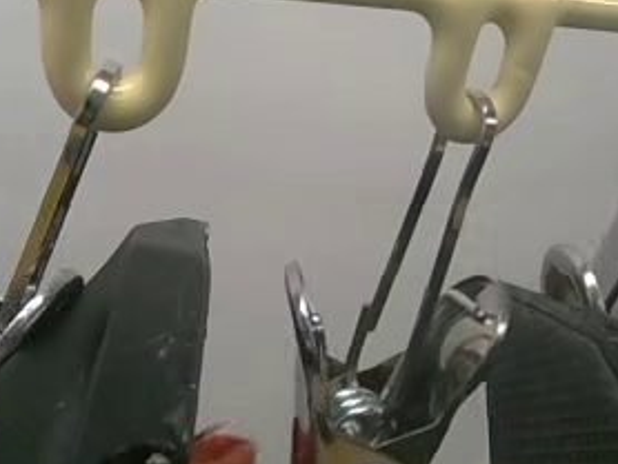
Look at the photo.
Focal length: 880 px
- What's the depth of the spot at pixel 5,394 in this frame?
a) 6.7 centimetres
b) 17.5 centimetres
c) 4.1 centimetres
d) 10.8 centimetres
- a
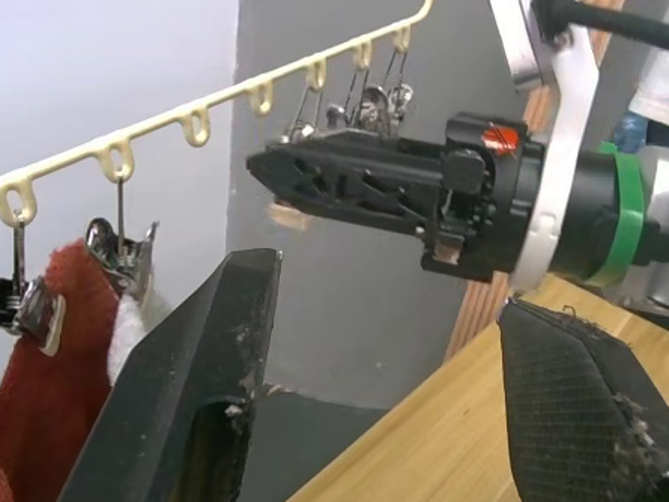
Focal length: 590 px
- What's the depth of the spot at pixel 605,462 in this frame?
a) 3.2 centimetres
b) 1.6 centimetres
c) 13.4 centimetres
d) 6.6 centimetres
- d
